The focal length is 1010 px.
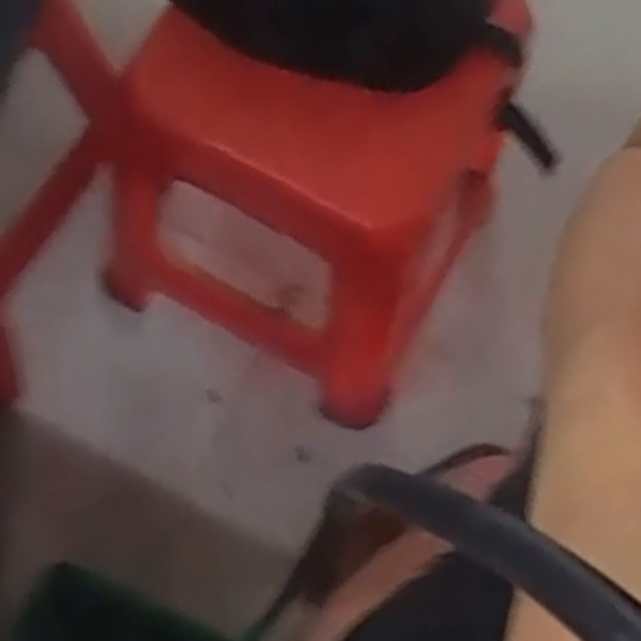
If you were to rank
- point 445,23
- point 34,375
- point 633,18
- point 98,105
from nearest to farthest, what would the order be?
point 445,23 < point 98,105 < point 34,375 < point 633,18

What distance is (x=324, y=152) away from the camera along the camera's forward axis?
750mm

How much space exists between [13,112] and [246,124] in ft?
0.832

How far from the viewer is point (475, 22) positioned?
75.4cm

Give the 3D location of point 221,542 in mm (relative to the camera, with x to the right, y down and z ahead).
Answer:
(-111, 248, 1134)

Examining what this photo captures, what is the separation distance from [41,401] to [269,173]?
46.0 cm

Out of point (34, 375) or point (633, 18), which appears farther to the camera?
point (633, 18)

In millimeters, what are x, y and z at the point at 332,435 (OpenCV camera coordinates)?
(14, 130, 1156)

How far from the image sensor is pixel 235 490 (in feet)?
3.751

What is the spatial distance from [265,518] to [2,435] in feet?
0.992

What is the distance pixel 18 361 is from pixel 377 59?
0.530 metres

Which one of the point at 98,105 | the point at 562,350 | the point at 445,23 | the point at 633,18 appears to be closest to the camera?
the point at 562,350

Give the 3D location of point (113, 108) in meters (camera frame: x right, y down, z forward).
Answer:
(-0.195, -0.200, 0.944)

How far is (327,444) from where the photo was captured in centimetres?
115.8

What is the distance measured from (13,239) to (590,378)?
2.575 feet

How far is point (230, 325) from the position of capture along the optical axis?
1.129 meters

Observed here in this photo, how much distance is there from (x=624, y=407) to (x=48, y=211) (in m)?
0.805

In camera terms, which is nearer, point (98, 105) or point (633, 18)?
point (98, 105)

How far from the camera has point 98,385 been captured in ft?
3.618

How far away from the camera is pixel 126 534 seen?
3.651 feet

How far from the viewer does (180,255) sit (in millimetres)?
1199

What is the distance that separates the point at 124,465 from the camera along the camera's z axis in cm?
112.0

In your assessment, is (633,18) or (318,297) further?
(633,18)
